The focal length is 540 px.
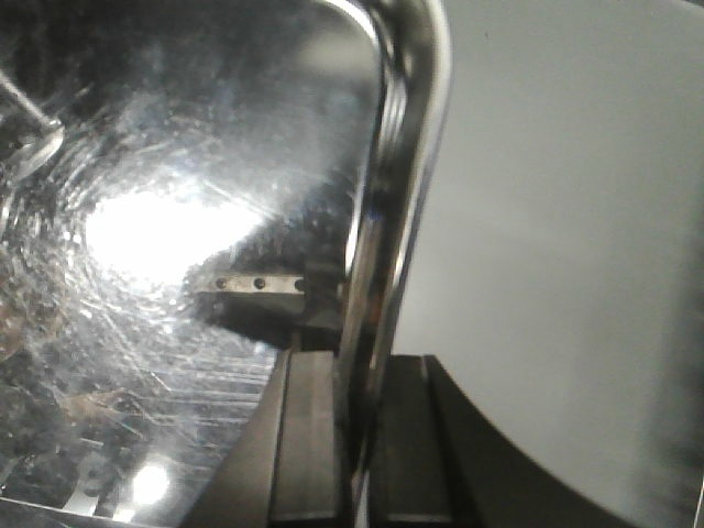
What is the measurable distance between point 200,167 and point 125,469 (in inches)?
3.43

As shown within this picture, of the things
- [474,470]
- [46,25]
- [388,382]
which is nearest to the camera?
[474,470]

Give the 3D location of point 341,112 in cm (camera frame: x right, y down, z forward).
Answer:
(-0.2, -3.5, 14.4)

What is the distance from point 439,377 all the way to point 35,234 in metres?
0.114

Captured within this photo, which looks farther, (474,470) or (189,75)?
(189,75)

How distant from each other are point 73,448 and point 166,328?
42mm

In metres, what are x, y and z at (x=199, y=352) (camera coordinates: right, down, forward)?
(-0.043, 0.030, 0.155)

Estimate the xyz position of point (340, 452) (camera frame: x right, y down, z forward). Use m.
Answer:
(-0.002, 0.032, 0.085)

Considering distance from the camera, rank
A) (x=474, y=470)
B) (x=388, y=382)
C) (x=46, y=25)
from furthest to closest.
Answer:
(x=46, y=25) → (x=388, y=382) → (x=474, y=470)

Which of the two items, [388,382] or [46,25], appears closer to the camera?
[388,382]

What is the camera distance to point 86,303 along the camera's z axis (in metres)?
0.149

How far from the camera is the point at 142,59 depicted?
14.1 cm

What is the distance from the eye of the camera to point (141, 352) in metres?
0.153

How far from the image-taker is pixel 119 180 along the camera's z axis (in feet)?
0.474

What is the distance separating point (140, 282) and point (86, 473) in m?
0.057

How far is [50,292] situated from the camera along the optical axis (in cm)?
14.8

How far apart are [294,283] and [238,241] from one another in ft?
0.062

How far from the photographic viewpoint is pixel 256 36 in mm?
141

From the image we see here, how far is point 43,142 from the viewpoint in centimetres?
14.3

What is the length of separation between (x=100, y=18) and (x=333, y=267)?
8.7 centimetres

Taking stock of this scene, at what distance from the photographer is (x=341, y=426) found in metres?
0.094

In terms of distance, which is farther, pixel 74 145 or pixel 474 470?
pixel 74 145

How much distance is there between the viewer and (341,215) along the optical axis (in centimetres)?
14.6
